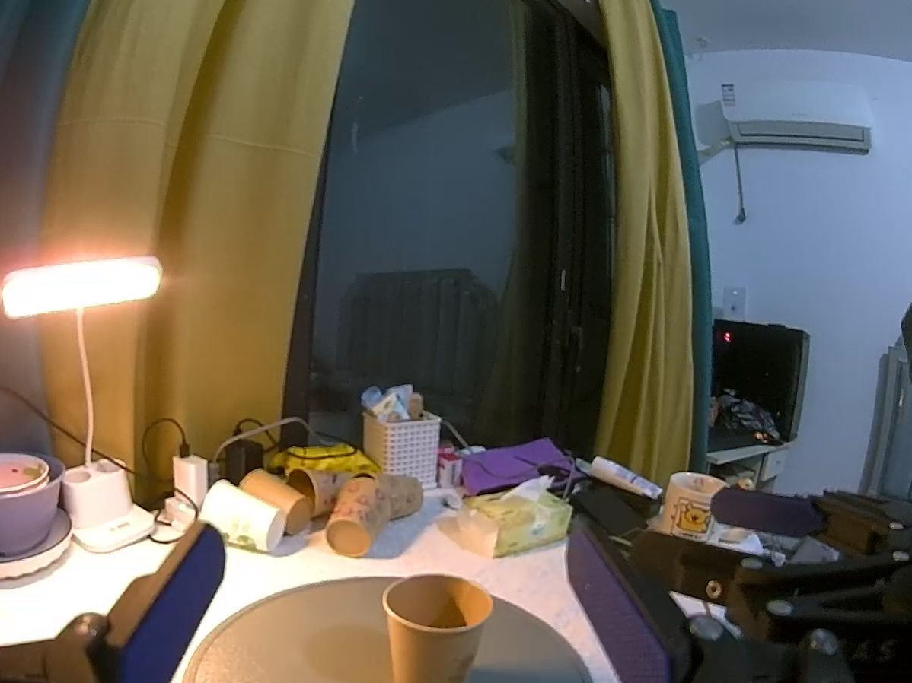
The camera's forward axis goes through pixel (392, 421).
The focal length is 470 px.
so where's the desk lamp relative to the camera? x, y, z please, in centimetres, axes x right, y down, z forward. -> -33.7, 13.4, 46.6
